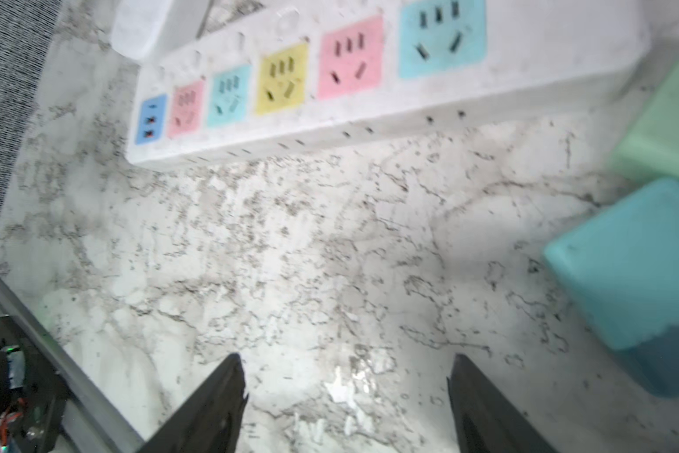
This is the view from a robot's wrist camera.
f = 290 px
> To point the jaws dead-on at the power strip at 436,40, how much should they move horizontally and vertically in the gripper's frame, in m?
0.03 m to the right; 0.09 m up
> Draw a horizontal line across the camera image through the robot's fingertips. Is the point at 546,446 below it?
Yes
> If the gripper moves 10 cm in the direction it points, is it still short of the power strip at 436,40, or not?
No
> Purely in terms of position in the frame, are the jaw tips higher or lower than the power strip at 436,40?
Lower
